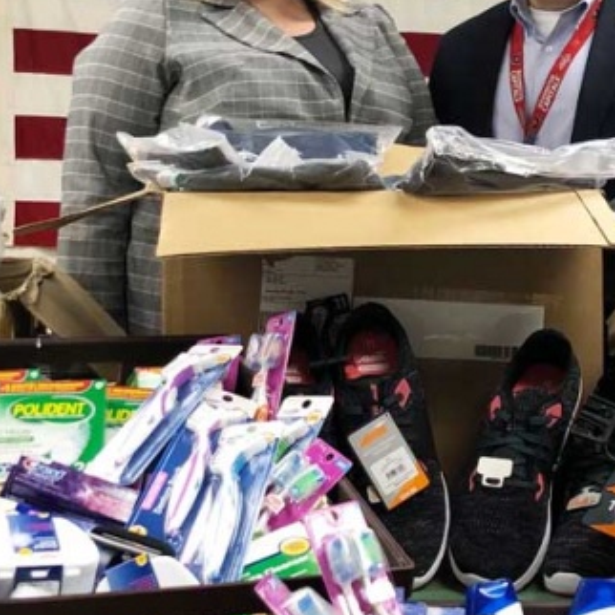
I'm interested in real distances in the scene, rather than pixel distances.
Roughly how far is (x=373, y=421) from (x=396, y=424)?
3cm

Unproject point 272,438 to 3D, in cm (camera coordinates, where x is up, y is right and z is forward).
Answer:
(-12, -3, 112)

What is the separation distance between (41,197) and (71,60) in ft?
1.28

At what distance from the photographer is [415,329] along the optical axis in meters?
1.42

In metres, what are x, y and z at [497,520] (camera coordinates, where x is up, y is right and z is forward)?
(-0.23, 0.21, 1.26)

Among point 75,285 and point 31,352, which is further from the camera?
point 75,285

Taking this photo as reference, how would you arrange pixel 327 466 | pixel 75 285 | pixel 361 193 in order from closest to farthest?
pixel 327 466 → pixel 361 193 → pixel 75 285

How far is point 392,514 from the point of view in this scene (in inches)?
49.0

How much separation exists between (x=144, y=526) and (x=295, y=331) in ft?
1.22

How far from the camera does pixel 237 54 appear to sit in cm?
175

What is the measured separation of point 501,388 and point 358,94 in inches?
25.4

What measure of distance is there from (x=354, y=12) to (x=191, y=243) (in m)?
0.87

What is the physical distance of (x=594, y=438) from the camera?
4.23ft

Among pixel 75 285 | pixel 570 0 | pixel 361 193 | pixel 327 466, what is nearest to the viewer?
pixel 327 466

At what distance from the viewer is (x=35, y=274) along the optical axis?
157 cm

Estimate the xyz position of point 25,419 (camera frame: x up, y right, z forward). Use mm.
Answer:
(-112, -287, 1228)

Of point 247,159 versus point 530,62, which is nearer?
point 247,159

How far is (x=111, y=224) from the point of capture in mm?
1805

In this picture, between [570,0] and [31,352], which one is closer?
[31,352]

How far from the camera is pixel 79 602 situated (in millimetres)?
941

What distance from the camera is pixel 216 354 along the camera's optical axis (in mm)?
1252

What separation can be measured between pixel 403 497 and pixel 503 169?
0.38 metres

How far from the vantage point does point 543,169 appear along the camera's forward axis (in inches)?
51.8
